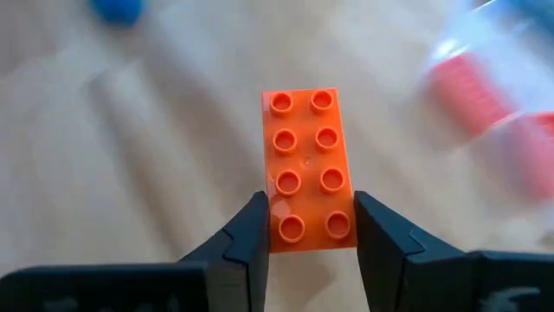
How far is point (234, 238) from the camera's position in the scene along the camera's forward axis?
0.228 feet

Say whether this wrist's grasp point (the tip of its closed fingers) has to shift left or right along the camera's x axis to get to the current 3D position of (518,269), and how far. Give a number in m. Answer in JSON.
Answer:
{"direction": "right", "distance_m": 0.020}

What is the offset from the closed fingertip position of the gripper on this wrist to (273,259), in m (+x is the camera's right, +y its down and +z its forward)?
(-0.016, 0.051, 0.079)

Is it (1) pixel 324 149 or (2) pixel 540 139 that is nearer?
(1) pixel 324 149

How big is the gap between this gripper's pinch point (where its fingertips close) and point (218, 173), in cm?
11.7

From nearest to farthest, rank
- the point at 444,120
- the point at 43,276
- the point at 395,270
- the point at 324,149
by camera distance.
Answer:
the point at 43,276 → the point at 395,270 → the point at 324,149 → the point at 444,120

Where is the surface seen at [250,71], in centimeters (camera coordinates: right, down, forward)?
(-2.8, -7.6, 25.3)

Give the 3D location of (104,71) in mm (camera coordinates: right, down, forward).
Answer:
(-155, -74, 243)

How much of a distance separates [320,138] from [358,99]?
0.155 meters

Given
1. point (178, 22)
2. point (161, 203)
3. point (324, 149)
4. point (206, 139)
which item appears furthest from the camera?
point (178, 22)

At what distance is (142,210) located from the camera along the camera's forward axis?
0.196 meters

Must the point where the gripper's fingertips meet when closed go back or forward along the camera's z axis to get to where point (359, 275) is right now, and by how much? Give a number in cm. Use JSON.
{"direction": "forward", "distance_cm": 7.9}

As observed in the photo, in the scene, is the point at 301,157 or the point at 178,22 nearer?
the point at 301,157

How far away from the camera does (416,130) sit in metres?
0.239

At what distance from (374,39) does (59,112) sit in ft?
0.951

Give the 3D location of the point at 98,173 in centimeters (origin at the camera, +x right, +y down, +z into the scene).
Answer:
(-13.5, 1.3, 20.5)

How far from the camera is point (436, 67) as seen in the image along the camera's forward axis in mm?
266

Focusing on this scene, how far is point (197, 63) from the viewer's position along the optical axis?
0.253m

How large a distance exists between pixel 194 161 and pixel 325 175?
0.138m

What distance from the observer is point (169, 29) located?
0.268 metres

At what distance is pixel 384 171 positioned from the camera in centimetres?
22.1

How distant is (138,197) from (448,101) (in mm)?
272

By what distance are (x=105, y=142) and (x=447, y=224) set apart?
26.7cm

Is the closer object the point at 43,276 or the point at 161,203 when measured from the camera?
the point at 43,276

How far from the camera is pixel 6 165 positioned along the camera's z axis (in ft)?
0.665

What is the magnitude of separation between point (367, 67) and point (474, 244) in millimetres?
172

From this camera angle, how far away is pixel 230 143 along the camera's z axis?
0.729 feet
